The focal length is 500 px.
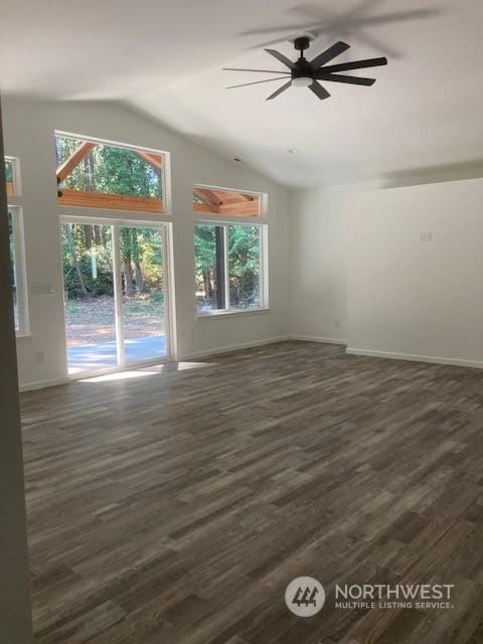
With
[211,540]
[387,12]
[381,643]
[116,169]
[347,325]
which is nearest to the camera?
[381,643]

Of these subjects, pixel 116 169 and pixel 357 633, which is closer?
pixel 357 633

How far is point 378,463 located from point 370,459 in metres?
0.08

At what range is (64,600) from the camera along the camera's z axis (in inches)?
82.1

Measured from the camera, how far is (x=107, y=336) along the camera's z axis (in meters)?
6.70

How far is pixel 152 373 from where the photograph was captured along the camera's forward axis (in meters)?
6.59

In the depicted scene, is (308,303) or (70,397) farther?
(308,303)

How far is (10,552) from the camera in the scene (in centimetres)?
124

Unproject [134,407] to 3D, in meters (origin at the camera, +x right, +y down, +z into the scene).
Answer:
(-1.08, 0.85, 4.99)

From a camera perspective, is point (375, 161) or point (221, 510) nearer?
point (221, 510)

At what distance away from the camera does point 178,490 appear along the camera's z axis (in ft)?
10.2

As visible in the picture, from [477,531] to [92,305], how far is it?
5.21 meters

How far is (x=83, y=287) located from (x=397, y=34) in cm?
447

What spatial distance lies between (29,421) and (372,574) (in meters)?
3.48

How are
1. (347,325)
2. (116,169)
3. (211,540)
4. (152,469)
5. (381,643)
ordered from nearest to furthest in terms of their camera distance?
1. (381,643)
2. (211,540)
3. (152,469)
4. (116,169)
5. (347,325)

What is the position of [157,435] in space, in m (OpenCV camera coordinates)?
(-0.70, 0.94, 4.13)

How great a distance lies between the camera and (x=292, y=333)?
31.0ft

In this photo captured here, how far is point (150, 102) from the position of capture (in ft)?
20.6

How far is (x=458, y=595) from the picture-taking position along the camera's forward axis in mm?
2055

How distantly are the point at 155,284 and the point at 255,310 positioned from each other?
211cm

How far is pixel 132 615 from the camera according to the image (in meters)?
1.98

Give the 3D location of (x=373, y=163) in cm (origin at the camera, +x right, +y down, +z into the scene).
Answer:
(198, -238, 745)

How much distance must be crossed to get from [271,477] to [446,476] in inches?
44.5
